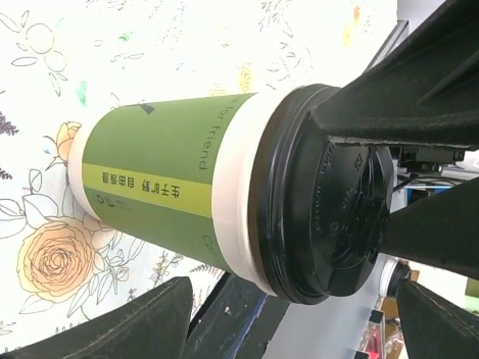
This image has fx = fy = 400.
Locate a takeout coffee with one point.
column 163, row 180
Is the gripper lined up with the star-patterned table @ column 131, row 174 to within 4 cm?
not in view
